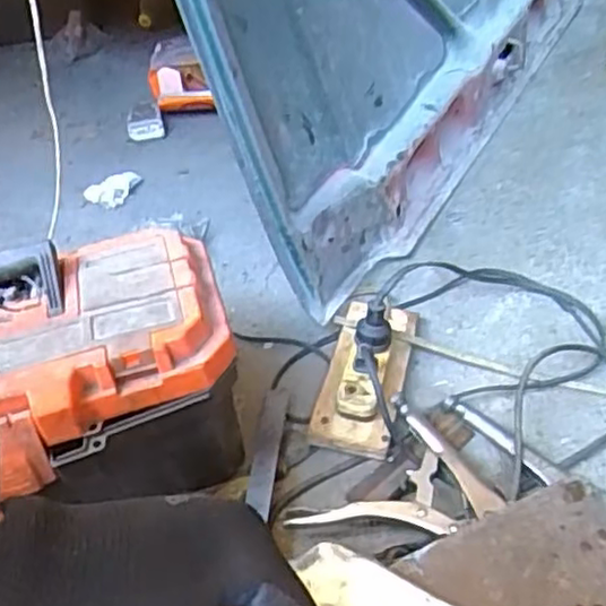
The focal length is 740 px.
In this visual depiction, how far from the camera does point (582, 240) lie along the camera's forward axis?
94.3 cm

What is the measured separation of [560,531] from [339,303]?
1.700 ft

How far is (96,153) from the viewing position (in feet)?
4.26

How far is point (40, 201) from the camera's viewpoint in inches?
44.75

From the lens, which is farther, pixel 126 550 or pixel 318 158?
pixel 318 158

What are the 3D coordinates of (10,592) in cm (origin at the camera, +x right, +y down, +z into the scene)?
(-8.5, 8.4, 21.9)

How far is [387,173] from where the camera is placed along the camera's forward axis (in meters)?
0.92

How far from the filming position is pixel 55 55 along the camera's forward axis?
1592 mm

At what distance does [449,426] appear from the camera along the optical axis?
0.75 m

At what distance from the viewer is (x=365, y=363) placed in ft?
2.44

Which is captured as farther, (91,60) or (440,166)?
(91,60)

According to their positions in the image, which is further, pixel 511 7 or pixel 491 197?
pixel 511 7

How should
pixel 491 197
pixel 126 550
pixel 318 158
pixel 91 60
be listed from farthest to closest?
pixel 91 60 → pixel 491 197 → pixel 318 158 → pixel 126 550

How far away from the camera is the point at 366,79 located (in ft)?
3.04

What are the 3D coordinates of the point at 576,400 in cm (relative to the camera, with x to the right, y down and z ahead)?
(27.9, 9.9, 75.7)

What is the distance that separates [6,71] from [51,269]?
111.5 cm

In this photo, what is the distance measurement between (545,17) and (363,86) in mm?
645

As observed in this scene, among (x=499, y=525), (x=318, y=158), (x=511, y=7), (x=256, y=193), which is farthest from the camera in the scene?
(x=511, y=7)

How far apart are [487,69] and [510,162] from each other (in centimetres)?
14.7

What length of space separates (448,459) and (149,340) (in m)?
0.29

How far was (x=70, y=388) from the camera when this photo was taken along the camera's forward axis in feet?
1.93

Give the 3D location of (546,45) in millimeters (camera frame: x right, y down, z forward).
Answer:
(456, -482, 1357)

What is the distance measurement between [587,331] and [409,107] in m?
0.38
